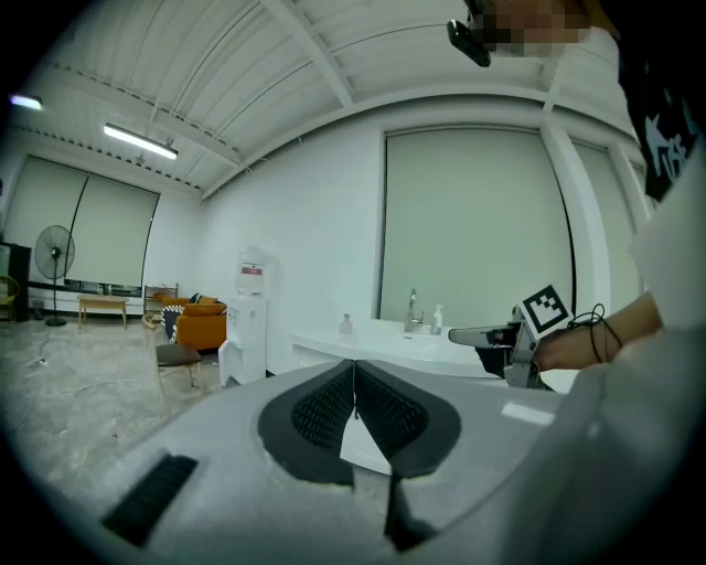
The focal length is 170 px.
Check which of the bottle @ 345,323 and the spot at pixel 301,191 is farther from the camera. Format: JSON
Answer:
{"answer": "spot at pixel 301,191"}
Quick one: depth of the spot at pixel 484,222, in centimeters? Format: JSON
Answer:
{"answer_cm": 99.1}
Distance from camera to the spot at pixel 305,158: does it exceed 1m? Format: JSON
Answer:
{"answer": true}
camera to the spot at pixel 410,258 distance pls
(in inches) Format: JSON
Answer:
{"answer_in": 46.7}
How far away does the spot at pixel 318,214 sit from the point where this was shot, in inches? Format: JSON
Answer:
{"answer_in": 55.1}
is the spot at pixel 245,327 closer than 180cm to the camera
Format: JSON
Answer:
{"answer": true}
